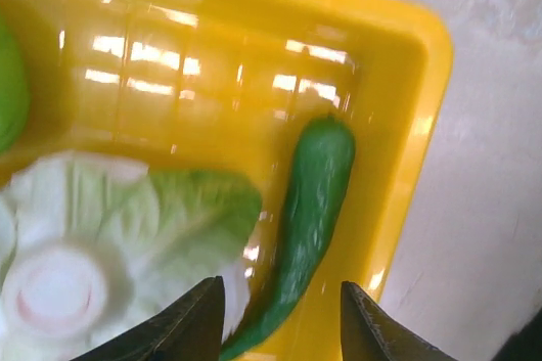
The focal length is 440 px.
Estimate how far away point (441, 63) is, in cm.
15.9
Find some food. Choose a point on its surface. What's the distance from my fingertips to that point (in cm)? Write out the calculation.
Where the fingertips would meet: pixel (281, 288), depth ≈ 14.8 cm
Food: pixel (323, 160), depth ≈ 19.3 cm
Ahead = object depth − fingertip depth = 19.3 − 14.8 = 4.5 cm
Right of the fingertips ≈ 1.6 cm
Down from the fingertips ≈ -4.9 cm
Straight-line distance = √(ahead² + right² + down²) = √(4.5² + 1.6² + (-4.9)²) = 6.8 cm
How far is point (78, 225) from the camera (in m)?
0.150
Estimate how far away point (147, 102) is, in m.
0.204
